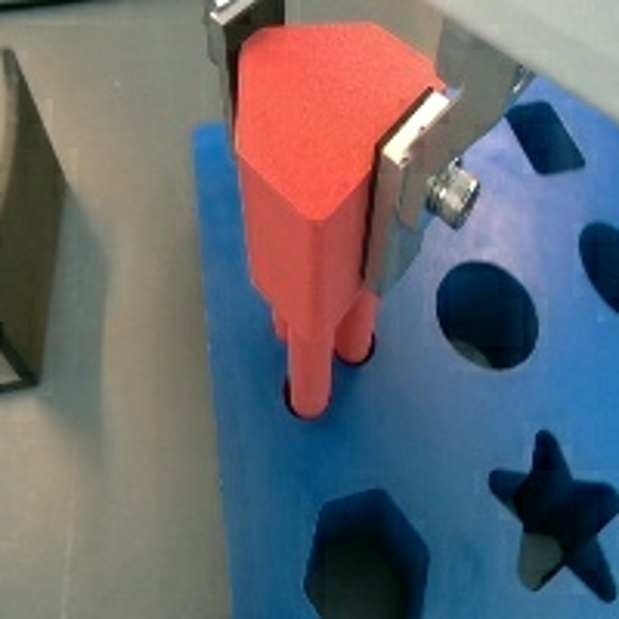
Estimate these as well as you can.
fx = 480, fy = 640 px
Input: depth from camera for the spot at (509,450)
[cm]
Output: 18.2 centimeters, roughly.
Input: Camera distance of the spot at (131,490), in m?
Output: Estimated at 0.224 meters.
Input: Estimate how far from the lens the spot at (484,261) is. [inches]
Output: I'd say 8.7 inches.
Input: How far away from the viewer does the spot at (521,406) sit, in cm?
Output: Somewhere near 19.0 centimeters.
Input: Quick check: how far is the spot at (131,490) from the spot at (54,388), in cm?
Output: That's roughly 6.4 centimeters.
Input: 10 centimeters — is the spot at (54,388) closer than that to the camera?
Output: no
